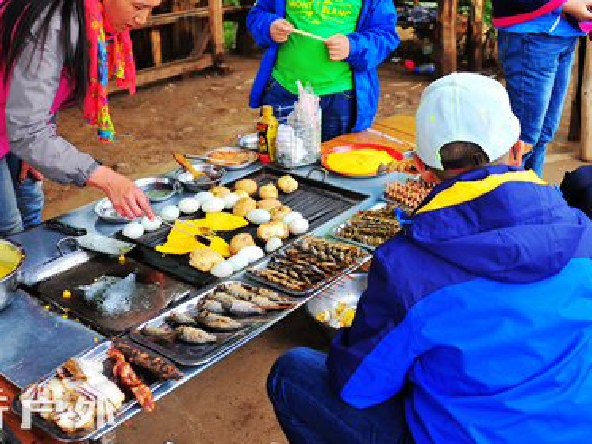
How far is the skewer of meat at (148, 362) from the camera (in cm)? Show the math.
Edges: (113, 342), (180, 378)
Actual size ≈ 21.7 cm
Size in the image = √((180 - 113)² + (378 - 342)²) = 76 px
Focal length ≈ 640 px
Depth = focal length · actual size / size in the image = 640 · 21.7 / 76 = 182.7 cm
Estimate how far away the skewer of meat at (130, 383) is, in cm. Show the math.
Edges: (107, 350), (153, 411)
Actual size ≈ 21.0 cm
Size in the image = √((153 - 107)² + (411 - 350)²) = 76 px
Depth = focal length · actual size / size in the image = 640 · 21.0 / 76 = 176.8 cm
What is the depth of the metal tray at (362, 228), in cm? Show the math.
Edges: (347, 240), (396, 205)
Actual size ≈ 25.5 cm
Size in the image = √((396 - 347)² + (240 - 205)²) = 60 px
Depth = focal length · actual size / size in the image = 640 · 25.5 / 60 = 272.0 cm
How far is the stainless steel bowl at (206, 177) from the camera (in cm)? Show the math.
Edges: (181, 185), (223, 168)
Actual size ≈ 22.3 cm
Size in the image = √((223 - 181)² + (185 - 168)²) = 45 px
Depth = focal length · actual size / size in the image = 640 · 22.3 / 45 = 317.2 cm
